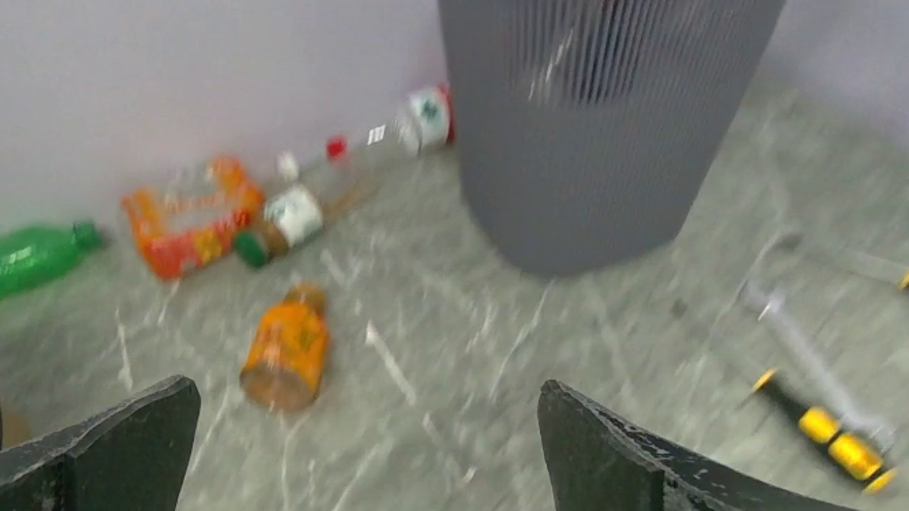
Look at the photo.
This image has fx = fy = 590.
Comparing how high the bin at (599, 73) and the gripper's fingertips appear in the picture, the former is higher.
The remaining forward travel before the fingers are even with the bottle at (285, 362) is 19.0 centimeters.
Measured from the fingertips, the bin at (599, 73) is 33.5 centimeters away.
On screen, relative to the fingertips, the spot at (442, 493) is lower.
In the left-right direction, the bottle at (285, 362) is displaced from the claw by 8.0 centimeters left.
